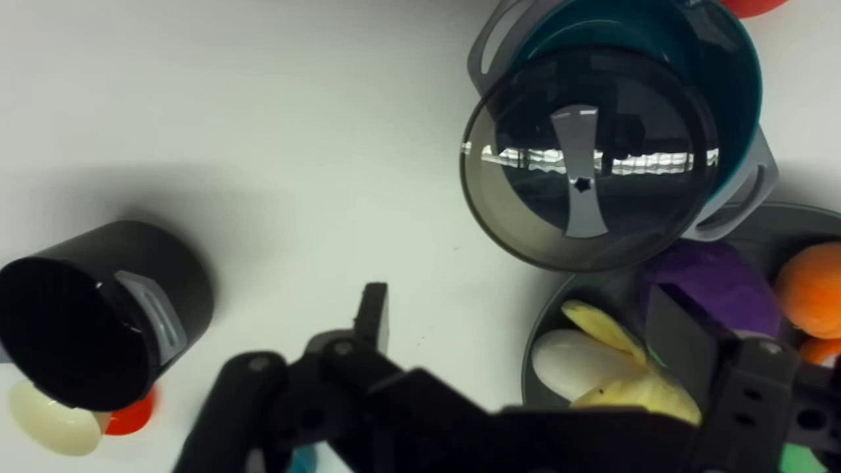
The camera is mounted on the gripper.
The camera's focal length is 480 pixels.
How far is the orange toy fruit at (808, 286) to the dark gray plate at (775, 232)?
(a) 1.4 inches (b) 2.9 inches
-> (a)
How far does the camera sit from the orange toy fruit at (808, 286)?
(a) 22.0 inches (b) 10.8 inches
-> (b)
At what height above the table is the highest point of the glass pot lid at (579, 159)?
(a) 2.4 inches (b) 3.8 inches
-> (b)
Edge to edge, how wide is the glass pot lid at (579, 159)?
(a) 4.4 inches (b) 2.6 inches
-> (a)
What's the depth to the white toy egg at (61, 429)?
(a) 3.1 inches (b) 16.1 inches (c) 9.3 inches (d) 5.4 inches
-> (b)
